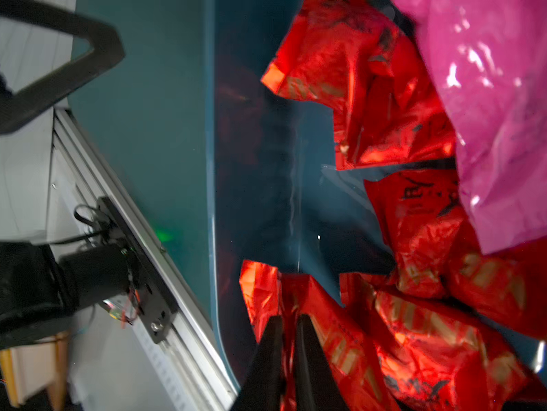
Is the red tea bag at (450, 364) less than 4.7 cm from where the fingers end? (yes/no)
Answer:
no
